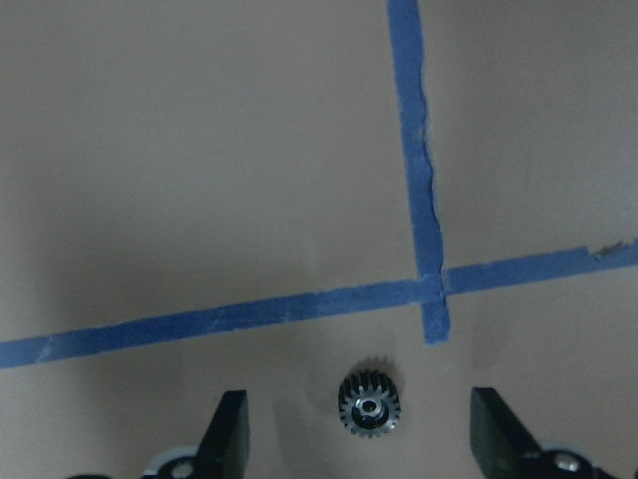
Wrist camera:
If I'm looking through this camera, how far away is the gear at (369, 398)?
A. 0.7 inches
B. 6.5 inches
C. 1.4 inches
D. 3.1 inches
B
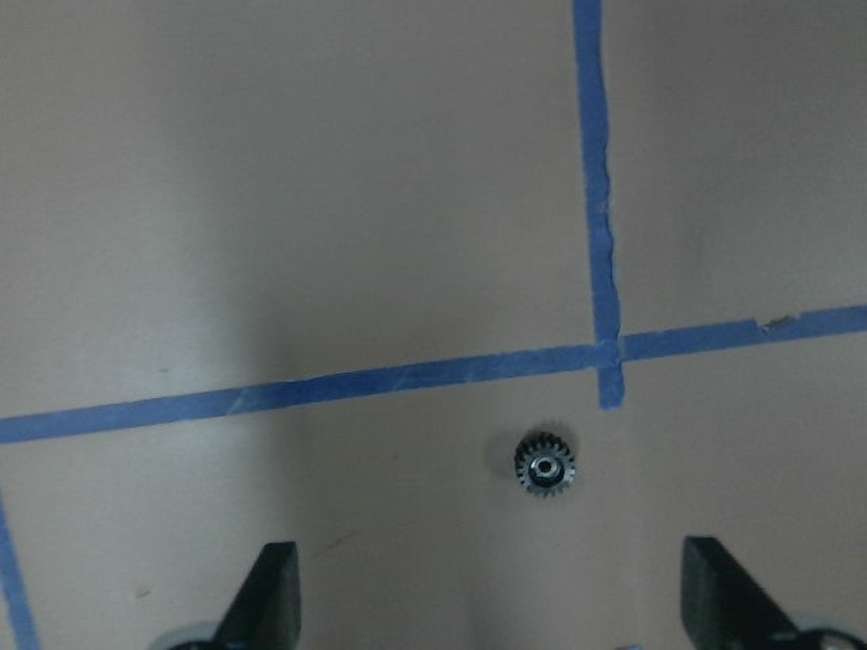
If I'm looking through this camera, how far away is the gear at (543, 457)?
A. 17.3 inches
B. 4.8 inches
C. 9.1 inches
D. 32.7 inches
C
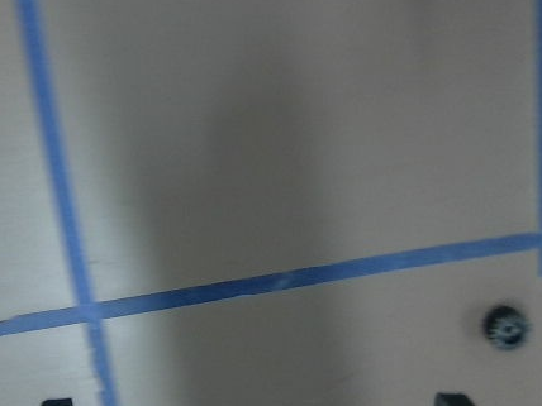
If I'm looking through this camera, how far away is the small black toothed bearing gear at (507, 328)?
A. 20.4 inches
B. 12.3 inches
B
